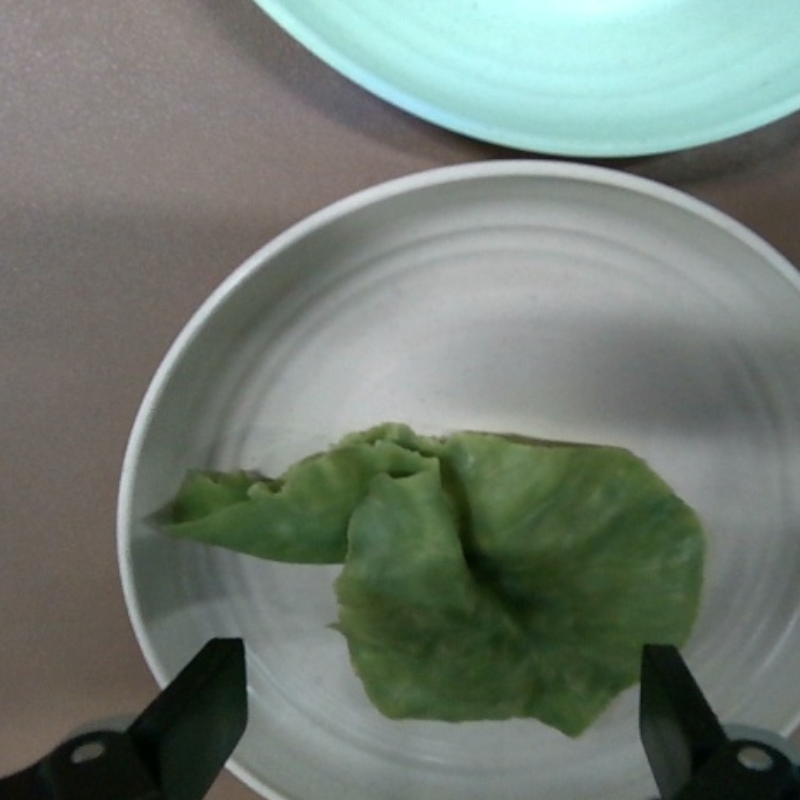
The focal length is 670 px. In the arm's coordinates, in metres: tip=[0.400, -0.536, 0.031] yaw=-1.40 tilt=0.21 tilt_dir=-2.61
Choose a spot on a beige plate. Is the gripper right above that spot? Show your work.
Beige plate: at (499, 260)
Where the gripper would land: (443, 629)
Offset right in the picture ≈ 0.017 m
Offset up in the picture ≈ 0.098 m
Picture right, in the arm's axes = (cos(yaw), sin(yaw)) = (cos(-1.40), sin(-1.40)) = (0.170, -0.985)
Picture up, in the arm's axes = (-sin(yaw), cos(yaw)) = (0.985, 0.170)
Move = offset right × picture right + offset up × picture up = 0.017 × (0.170, -0.985) + 0.098 × (0.985, 0.170) = (0.099, 0.000) m
Goal = tip + move = (0.400, -0.536) + (0.099, 0.000) = (0.499, -0.536) m
Length of the move = √(0.099² + 0.000²) = 0.099 m
Lined up (within 0.02 m)? 0.099 ≥ 0.02, so no
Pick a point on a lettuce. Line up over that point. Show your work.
Lettuce: at (499, 582)
Where the gripper would land: (443, 629)
Offset right in the picture ≈ 0.015 m
Offset up in the picture ≈ 0.012 m
Picture right, in the arm's axes = (cos(yaw), sin(yaw)) = (cos(-1.40), sin(-1.40)) = (0.170, -0.985)
Picture up, in the arm's axes = (-sin(yaw), cos(yaw)) = (0.985, 0.170)
Move = offset right × picture right + offset up × picture up = 0.015 × (0.170, -0.985) + 0.012 × (0.985, 0.170) = (0.014, -0.013) m
Goal = tip + move = (0.400, -0.536) + (0.014, -0.013) = (0.414, -0.549) m
Length of the move = √(0.014² + (-0.013)²) = 0.019 m
Lined up to begin with (within 0.02 m)? 0.019 < 0.02, so yes
